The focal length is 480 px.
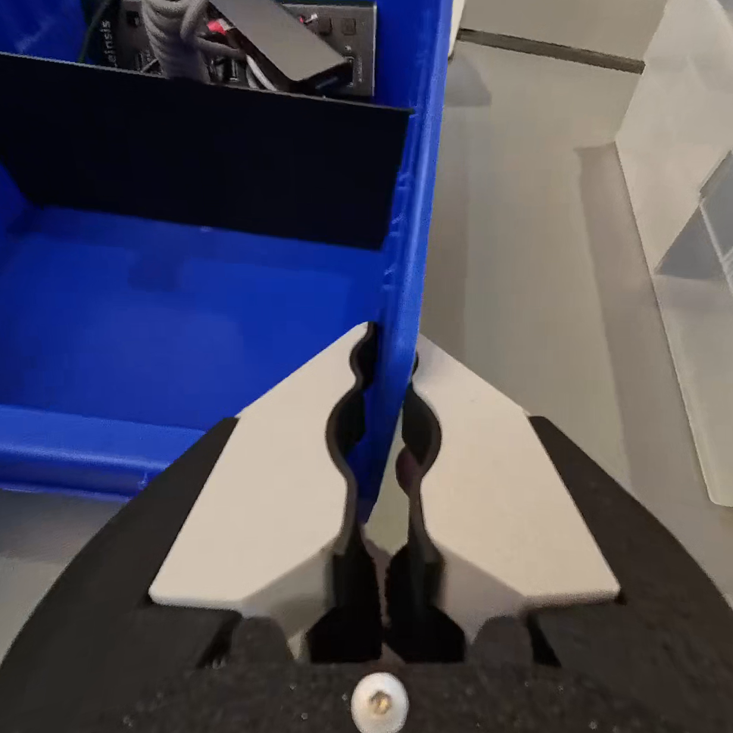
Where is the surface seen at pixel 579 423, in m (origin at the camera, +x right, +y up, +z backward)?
(0.097, -0.026, -0.212)

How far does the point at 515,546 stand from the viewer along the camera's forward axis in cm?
6.8

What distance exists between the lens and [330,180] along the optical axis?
0.22 metres

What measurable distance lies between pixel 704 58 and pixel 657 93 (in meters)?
0.05

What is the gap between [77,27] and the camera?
0.28 metres

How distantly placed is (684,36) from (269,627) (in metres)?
0.33

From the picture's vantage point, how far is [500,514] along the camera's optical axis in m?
0.07

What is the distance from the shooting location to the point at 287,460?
86 mm

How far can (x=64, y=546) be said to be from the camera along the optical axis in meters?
0.17

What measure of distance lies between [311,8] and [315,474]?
0.899ft

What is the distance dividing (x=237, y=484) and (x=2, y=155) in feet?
0.79

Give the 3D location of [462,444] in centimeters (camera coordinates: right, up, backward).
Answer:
(1.8, -1.5, -8.8)

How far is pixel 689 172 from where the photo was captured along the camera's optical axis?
0.23m

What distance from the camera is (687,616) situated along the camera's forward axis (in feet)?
0.19

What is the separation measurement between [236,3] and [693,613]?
28.6 cm

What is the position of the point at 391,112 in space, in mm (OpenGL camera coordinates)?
(10, 98, -188)

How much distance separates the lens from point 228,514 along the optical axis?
0.248 ft
